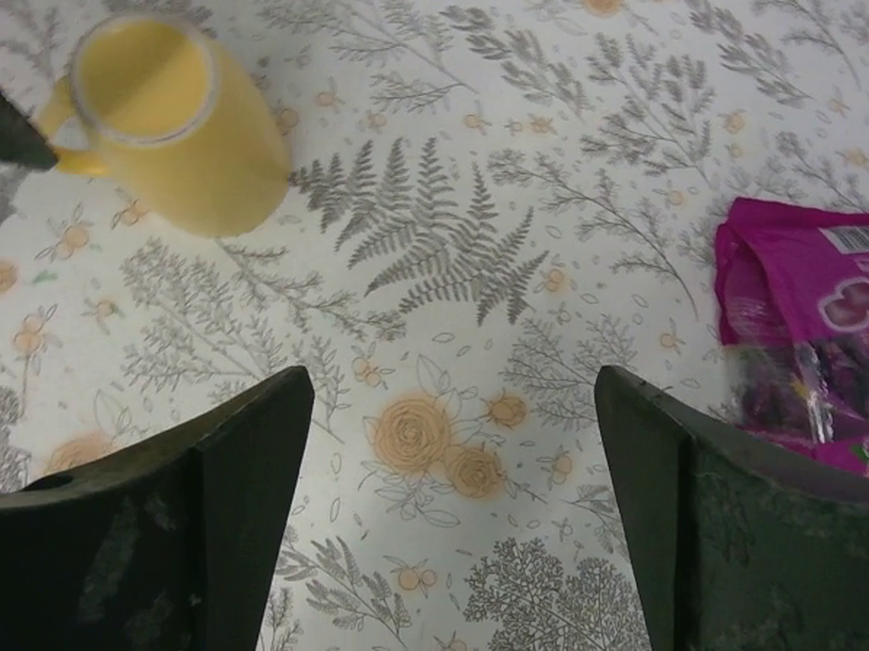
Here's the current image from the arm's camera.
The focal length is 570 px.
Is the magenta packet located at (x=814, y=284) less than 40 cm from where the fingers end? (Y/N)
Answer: Y.
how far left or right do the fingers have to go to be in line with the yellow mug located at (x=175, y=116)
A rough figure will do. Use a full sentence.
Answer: The left-right offset of the yellow mug located at (x=175, y=116) with respect to the end effector is 11 cm to the left.
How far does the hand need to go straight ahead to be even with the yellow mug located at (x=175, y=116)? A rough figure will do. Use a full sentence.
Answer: The approach-axis offset between the TCP and the yellow mug located at (x=175, y=116) is 12 cm.
